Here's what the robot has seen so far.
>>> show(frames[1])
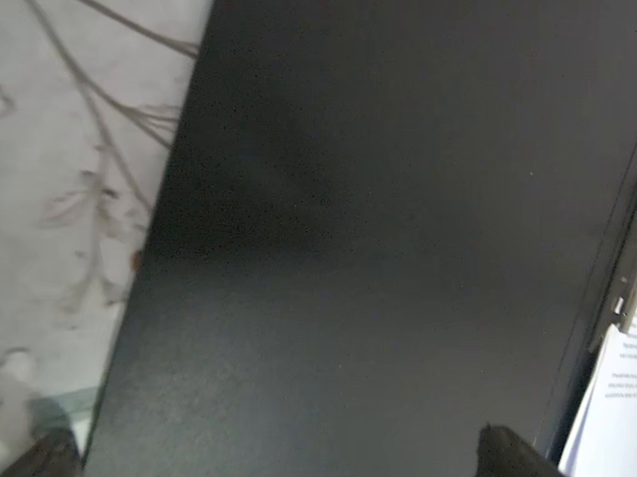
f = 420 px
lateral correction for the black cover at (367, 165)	1.0 in right.
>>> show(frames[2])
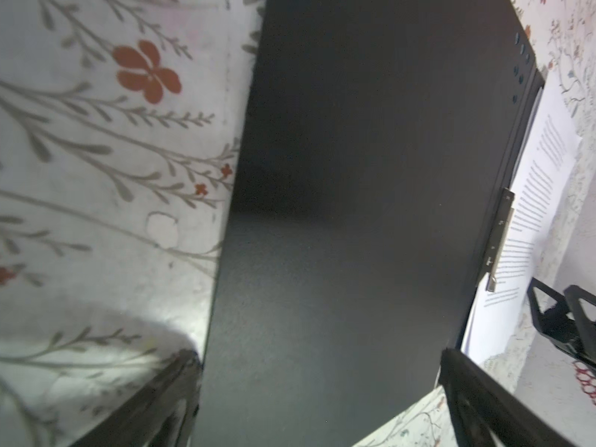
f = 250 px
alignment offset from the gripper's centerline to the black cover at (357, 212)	0.7 in right; 1.4 in up.
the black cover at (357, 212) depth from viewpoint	4.9 in.
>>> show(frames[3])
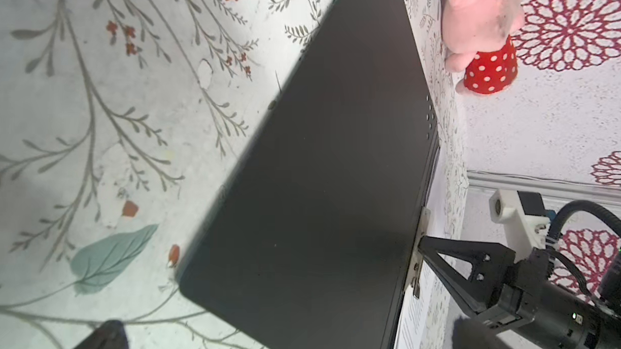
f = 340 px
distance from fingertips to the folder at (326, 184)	6.1 in.
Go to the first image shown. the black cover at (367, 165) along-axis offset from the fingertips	2.1 in.
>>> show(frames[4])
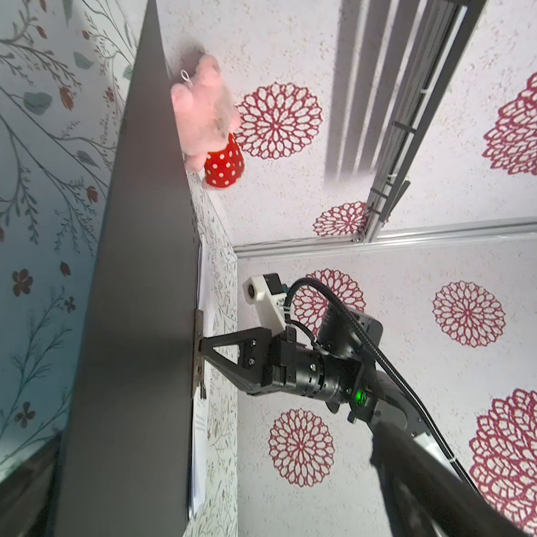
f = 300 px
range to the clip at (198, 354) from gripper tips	10.1 in.
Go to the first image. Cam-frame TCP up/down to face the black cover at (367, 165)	Up.
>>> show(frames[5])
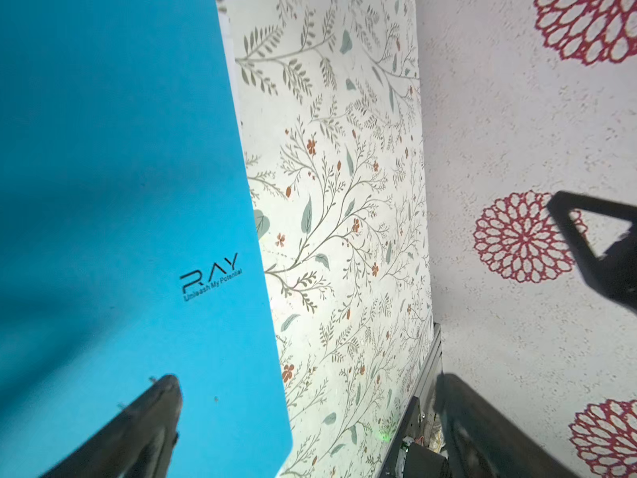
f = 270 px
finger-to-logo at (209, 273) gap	3.4 in.
